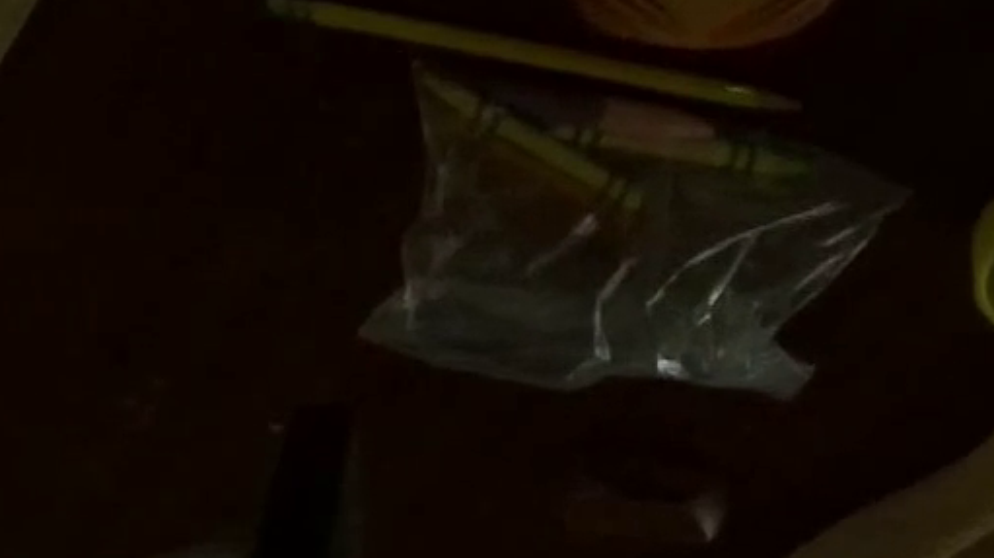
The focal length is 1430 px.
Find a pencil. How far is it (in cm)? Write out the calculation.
Position in the image: (532, 57)
Opposite edges: (266, 2), (798, 110)
Span in the image = √((798 − 266)² + (110 − 2)²) = 543 px
Real span ≈ 16.9 cm
Depth = focal length × real span / span in the image = 1430 × 16.9 / 543 = 44.5 cm
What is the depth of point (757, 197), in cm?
45.7
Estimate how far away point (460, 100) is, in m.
0.45
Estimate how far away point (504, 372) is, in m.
0.48
